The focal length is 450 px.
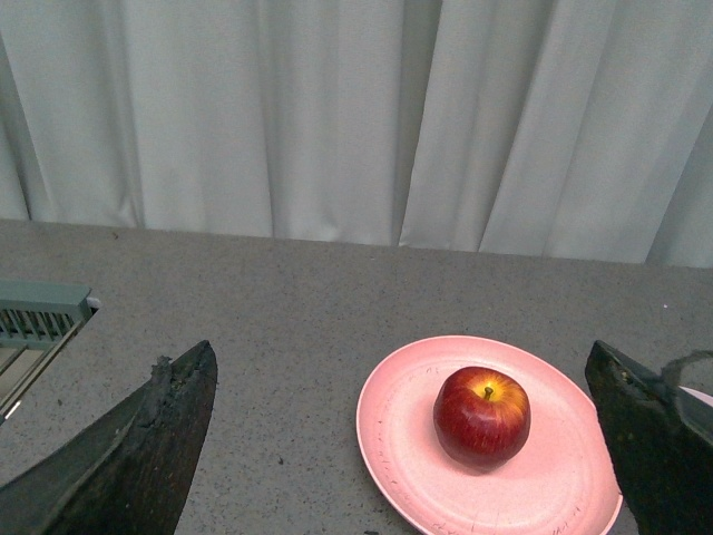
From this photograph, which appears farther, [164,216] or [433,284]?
[164,216]

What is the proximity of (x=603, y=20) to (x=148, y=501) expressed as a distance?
2.139 ft

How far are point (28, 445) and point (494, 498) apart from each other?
0.405 m

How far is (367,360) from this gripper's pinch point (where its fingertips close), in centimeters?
40.4

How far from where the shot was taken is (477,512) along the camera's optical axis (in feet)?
1.156

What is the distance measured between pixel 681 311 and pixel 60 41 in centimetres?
91.5

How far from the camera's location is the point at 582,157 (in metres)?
0.625

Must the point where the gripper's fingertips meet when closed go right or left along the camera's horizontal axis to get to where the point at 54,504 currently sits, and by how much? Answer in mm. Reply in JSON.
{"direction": "left", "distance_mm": 49}

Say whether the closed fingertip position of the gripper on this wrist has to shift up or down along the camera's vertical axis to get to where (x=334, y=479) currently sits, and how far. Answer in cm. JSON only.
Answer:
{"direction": "down", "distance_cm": 15.5}

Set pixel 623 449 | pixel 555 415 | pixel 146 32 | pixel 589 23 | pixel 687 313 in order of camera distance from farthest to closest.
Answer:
pixel 687 313, pixel 146 32, pixel 589 23, pixel 555 415, pixel 623 449

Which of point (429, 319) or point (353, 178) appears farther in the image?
point (353, 178)

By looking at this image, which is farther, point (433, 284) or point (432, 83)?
point (433, 284)

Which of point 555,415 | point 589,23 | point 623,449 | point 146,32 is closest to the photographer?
point 623,449

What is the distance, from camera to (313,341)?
1.708 feet

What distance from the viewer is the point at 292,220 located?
714 millimetres

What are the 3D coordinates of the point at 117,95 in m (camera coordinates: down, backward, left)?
(-0.255, -0.628, 0.339)

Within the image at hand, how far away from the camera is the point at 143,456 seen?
2.77 inches

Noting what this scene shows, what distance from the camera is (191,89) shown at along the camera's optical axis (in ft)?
1.974

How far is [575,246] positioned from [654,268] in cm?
13.7

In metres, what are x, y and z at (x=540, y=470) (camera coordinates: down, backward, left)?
(0.171, -0.385, -0.161)

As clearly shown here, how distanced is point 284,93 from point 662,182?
0.549 meters

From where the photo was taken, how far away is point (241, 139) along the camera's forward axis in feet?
2.089

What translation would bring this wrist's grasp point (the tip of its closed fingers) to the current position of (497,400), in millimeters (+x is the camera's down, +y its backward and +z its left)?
(84, -256, -104)

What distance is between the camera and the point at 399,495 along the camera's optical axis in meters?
0.359

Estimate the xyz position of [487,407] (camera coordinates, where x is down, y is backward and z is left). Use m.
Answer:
(0.106, -0.352, -0.104)

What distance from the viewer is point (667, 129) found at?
588 mm

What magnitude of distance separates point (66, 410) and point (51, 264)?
0.297 metres
